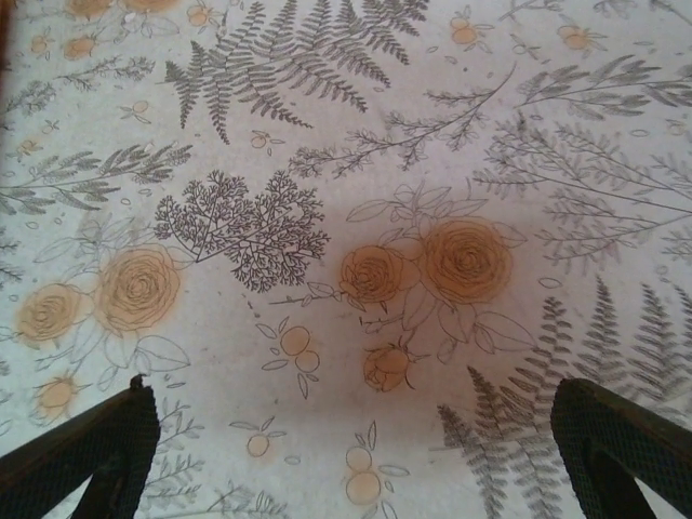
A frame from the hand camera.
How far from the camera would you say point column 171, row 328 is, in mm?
180 millimetres
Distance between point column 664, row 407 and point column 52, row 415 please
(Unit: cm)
23.9 centimetres
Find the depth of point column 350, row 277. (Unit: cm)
18.2 centimetres
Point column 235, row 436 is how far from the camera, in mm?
163 millimetres
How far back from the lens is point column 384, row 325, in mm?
173 millimetres
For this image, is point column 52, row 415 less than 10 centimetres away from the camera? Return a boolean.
false
